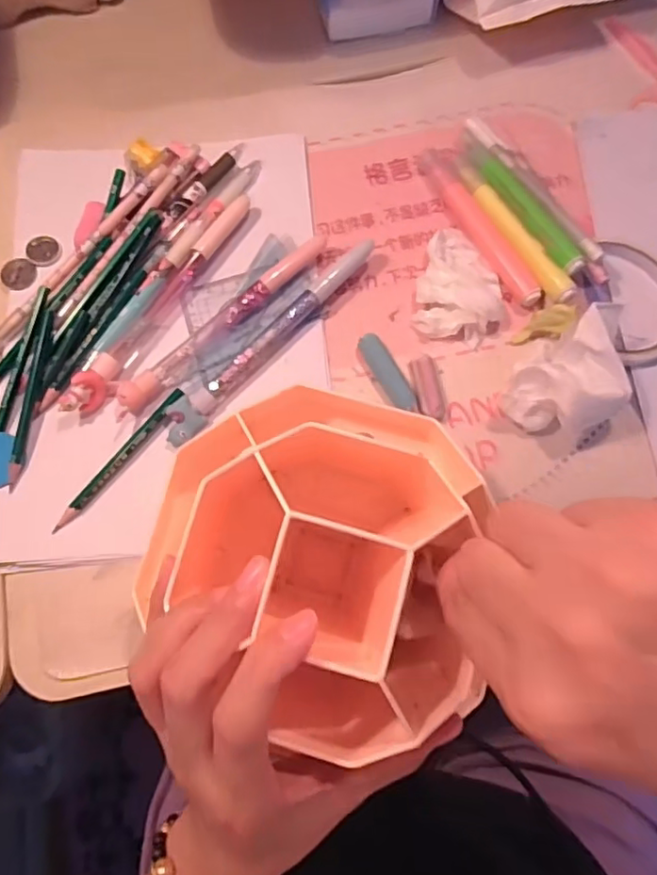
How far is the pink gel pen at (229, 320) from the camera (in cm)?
38.1
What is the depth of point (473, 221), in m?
0.393
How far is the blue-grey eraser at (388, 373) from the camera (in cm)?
37.1
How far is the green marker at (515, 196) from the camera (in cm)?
39.8
